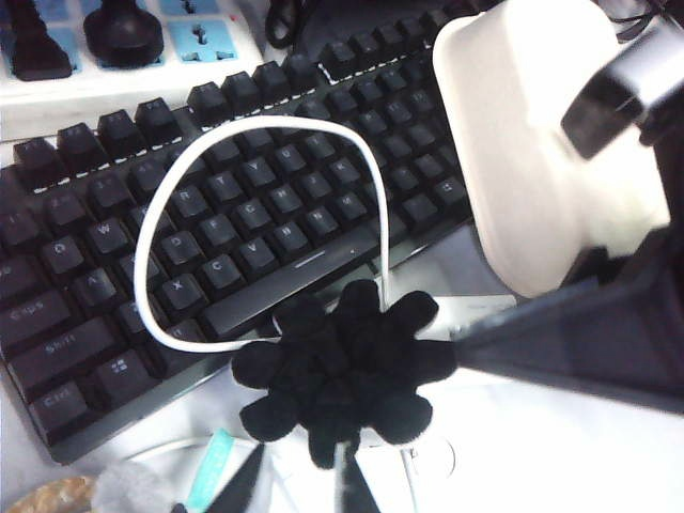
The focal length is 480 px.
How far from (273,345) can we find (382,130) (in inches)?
5.57

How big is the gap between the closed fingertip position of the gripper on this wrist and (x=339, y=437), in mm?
91

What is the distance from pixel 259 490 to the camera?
0.085 m

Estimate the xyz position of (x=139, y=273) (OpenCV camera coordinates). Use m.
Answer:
(-0.072, 0.005, 0.166)

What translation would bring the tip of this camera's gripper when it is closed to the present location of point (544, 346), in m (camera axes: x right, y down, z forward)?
(0.074, -0.008, 0.068)

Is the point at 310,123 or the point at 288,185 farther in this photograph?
the point at 288,185

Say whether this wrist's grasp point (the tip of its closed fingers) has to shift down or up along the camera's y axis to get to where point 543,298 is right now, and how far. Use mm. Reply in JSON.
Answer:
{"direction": "up", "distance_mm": 24}

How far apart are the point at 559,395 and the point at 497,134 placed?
0.153m

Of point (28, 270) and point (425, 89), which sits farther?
point (425, 89)

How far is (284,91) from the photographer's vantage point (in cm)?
27.0

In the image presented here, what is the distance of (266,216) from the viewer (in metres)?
0.238

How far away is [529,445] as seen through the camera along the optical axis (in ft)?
0.862

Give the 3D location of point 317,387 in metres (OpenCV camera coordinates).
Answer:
(-0.013, 0.052, 0.193)

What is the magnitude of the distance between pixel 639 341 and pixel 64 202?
22.9 cm

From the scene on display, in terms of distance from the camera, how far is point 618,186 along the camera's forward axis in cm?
25.3

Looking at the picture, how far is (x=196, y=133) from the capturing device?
250 millimetres

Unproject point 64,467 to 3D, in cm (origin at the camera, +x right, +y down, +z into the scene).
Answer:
(-12.0, 8.8, 20.4)

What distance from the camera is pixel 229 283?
221 millimetres

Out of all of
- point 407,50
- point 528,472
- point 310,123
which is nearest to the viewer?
point 310,123

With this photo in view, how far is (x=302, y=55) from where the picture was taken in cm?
27.9

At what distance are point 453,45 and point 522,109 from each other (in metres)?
0.064

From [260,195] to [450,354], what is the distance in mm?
121

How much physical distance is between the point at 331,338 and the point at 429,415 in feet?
0.167

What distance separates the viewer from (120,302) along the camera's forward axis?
20.8 cm

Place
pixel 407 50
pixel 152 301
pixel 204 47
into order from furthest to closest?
pixel 407 50, pixel 204 47, pixel 152 301

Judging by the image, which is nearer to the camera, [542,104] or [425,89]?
[542,104]

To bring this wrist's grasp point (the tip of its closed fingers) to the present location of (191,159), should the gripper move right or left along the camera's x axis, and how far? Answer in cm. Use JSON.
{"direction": "left", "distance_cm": 4.1}
